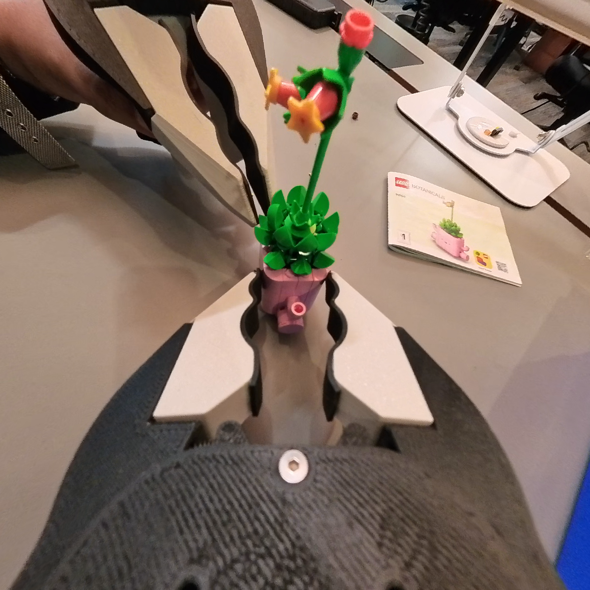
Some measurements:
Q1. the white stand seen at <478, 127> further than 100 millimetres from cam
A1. Yep.

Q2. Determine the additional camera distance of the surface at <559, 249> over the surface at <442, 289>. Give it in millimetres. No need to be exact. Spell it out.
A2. Fifty-six millimetres.

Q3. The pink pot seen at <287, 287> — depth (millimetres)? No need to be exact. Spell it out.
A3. One hundred thirty millimetres.

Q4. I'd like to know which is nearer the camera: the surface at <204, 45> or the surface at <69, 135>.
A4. The surface at <204, 45>.

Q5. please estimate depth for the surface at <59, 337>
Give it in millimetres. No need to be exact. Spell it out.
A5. One hundred forty-three millimetres.

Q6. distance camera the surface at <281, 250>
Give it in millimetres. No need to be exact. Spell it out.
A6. One hundred twenty-four millimetres.

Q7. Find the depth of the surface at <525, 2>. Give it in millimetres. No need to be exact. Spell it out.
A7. Two hundred six millimetres.

